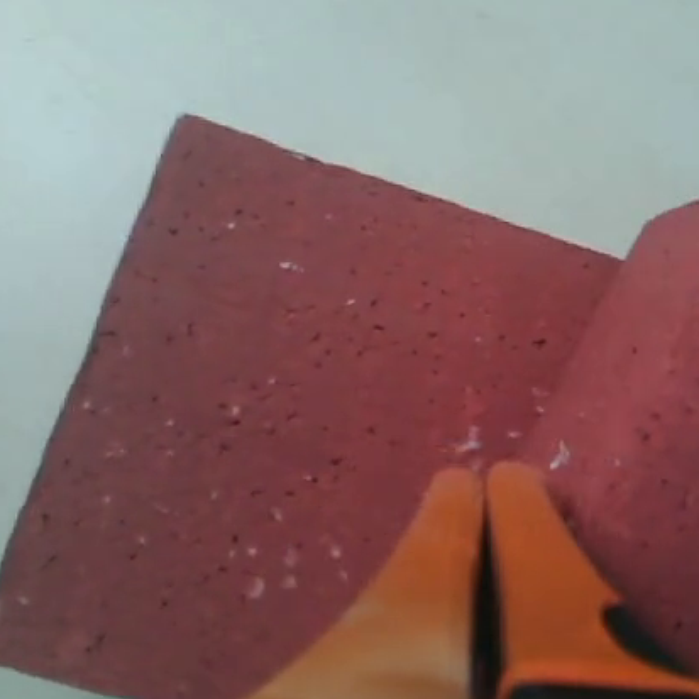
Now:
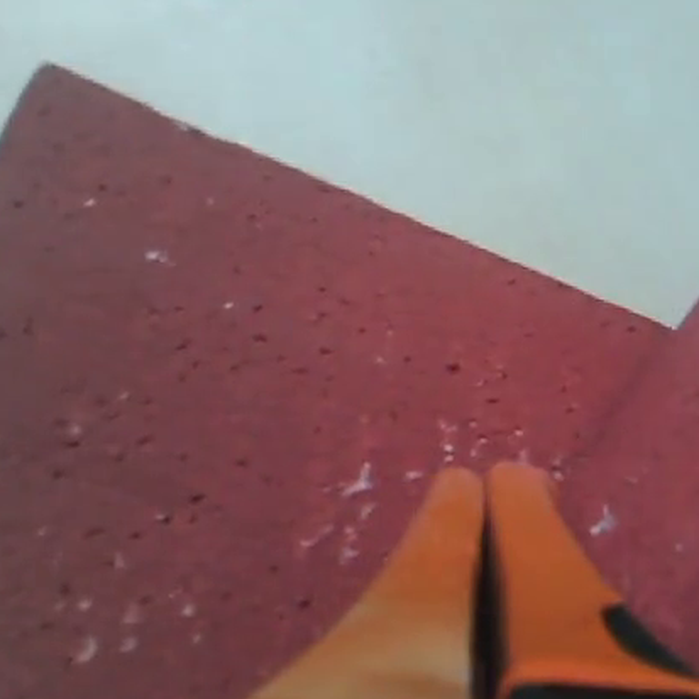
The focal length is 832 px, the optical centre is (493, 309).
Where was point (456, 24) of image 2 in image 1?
[134, 47]
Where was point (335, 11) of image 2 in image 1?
[14, 66]
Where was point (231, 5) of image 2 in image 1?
out of view
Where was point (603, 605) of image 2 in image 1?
on the gripper
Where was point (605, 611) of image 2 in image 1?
on the gripper
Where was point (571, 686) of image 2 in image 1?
on the gripper
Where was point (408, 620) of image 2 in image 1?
on the gripper
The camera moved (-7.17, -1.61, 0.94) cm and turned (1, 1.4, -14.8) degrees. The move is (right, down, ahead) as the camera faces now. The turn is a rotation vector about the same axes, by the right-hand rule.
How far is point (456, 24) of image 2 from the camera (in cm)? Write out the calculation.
Match in image 1: (134, 47)
Lens distortion: small
Without the rotation = (134, 47) rotated by (-1, -1.4, 14.8) degrees = (190, -25)
Shift in x = 190 - 456 = -266 px
Pixels from centre = 190 - 493 = -303 px
Depth = (focal length * move right - pixels from centre * move ahead) / shift = (832 * (-7.17) - (-303) * 0.94) / (-266) = (-5965.44 - (-284.82)) / (-266) = -5680.62 / (-266) = 21.4 cm
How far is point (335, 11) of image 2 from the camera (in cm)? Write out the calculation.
Match in image 1: (14, 66)
Lens distortion: small
Without the rotation = (14, 66) rotated by (-1, -1.4, 14.8) degrees = (67, -39)
Shift in x = 67 - 335 = -268 px
Pixels from centre = 67 - 493 = -426 px
Depth = (focal length * move right - pixels from centre * move ahead) / shift = (832 * (-7.17) - (-426) * 0.94) / (-268) = (-5965.44 - (-400.44)) / (-268) = -5565 / (-268) = 20.8 cm
